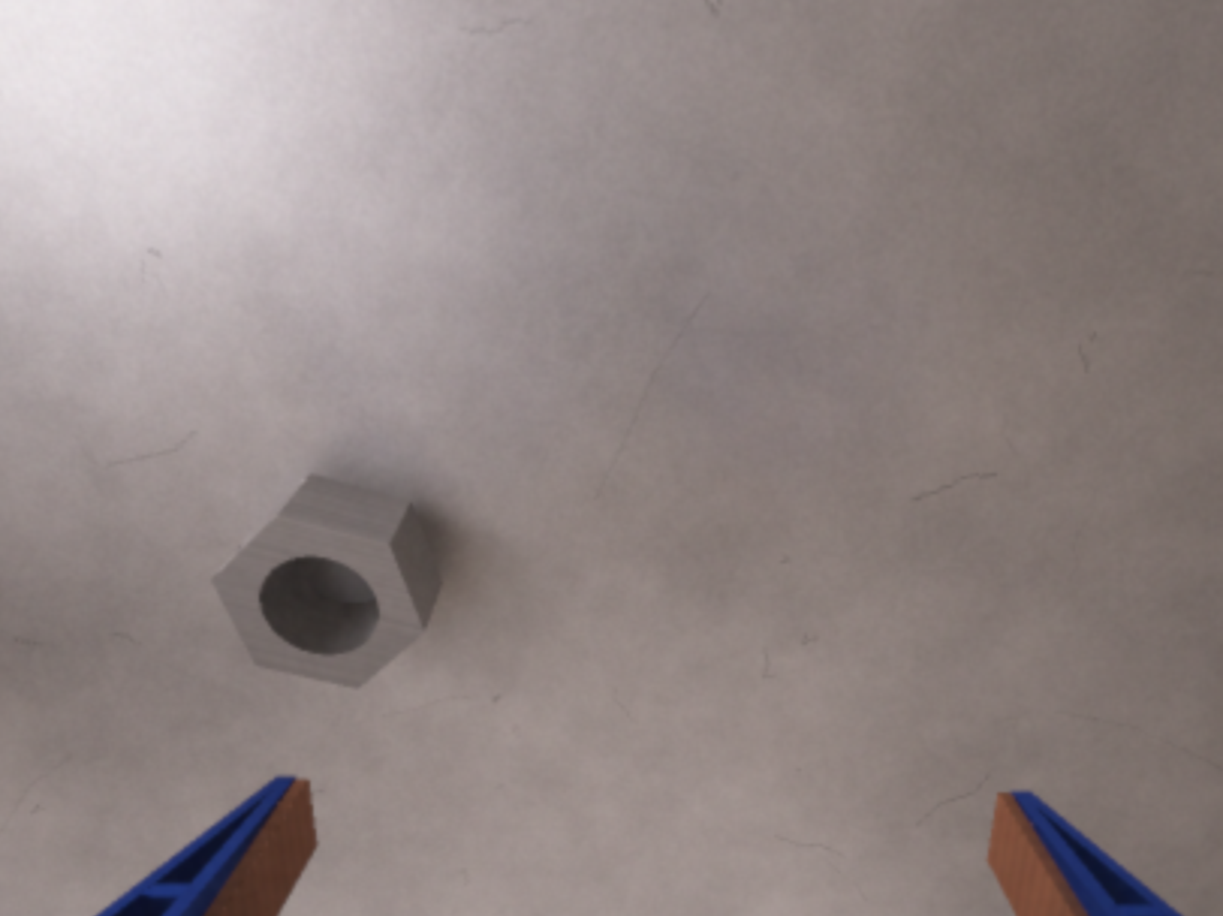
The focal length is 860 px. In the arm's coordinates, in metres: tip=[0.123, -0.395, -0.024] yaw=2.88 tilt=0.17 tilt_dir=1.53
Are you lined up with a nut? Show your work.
Nut: at (320, 622)
Spot straight below the gripper: (643, 581)
Error right in the image ≈ -0.061 m
Error up in the image ≈ -0.004 m
Image right, in the arm's axes = (cos(yaw), sin(yaw)) = (cos(2.88), sin(2.88)) = (-0.966, 0.259)
Image up, in the arm's axes = (-sin(yaw), cos(yaw)) = (-0.259, -0.966)
Move = error right × image right + error up × image up = -0.061 × (-0.966, 0.259) + (-0.004) × (-0.259, -0.966) = (0.060, -0.012) m
New position = tip + move = (0.123, -0.395) + (0.060, -0.012) = (0.183, -0.407) m
Distance to move = √(0.060² + (-0.012)²) = 0.061 m
Lined up (within 0.02 m)? 0.061 ≥ 0.02, so no
